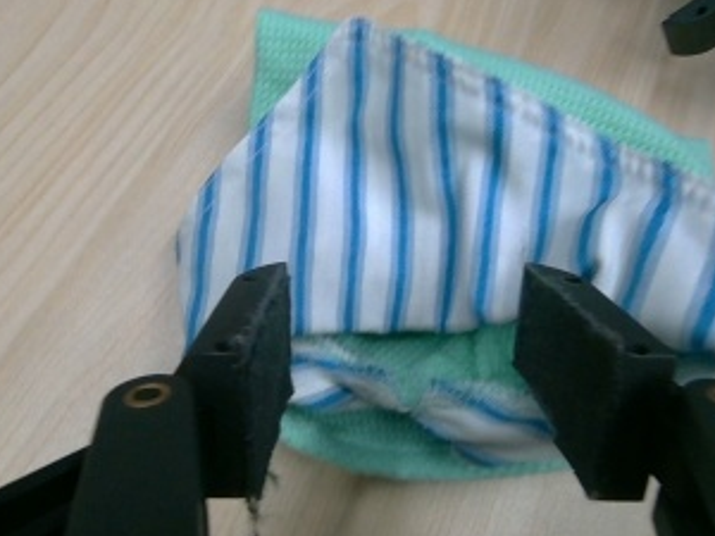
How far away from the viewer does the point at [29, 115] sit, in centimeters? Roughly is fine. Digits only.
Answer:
18
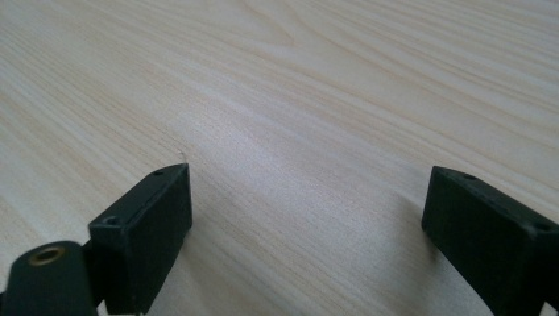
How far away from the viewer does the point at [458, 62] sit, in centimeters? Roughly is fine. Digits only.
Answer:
14
